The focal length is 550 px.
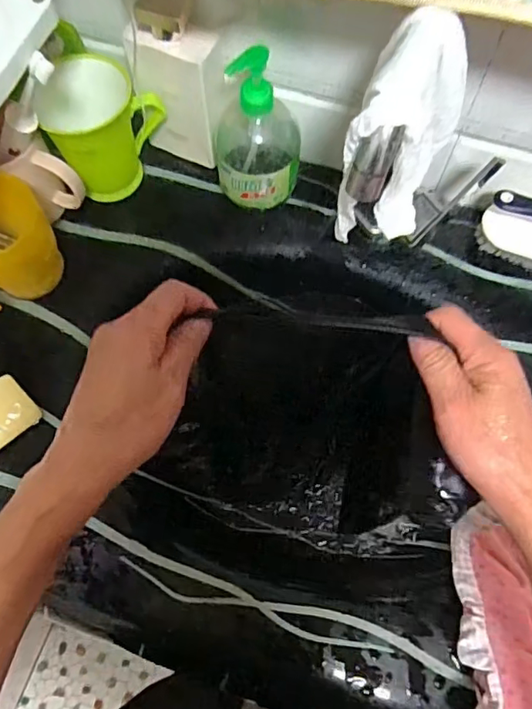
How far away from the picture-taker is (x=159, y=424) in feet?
1.037

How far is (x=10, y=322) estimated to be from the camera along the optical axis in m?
0.546

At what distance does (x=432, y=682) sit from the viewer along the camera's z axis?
44.0cm

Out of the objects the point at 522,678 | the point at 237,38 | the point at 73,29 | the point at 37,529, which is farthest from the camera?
the point at 73,29

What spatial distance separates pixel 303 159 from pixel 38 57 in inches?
10.57

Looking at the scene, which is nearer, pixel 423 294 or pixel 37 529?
pixel 37 529

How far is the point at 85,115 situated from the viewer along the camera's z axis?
568mm

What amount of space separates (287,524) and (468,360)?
27.2cm

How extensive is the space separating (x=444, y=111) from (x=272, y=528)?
1.259 ft

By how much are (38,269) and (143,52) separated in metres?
0.226

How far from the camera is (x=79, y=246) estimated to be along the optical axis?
0.590 metres

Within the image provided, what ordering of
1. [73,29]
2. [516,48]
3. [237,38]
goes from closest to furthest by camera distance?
[516,48] → [237,38] → [73,29]

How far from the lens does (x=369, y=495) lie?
20.64 inches

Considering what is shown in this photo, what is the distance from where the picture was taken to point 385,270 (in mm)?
588

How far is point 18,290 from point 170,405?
27.9cm

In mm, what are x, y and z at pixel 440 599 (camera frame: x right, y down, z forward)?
(152, 213, 480)

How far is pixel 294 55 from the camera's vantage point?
51.4 cm

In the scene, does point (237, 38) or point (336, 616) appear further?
point (237, 38)

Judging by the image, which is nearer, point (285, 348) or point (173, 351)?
point (173, 351)

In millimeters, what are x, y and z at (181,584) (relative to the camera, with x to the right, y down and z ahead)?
(-73, 200, 481)

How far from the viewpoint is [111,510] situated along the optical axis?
515 mm

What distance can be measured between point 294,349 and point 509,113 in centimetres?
29.2

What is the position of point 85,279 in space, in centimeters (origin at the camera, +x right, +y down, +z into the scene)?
(-19.4, -8.1, 59.5)
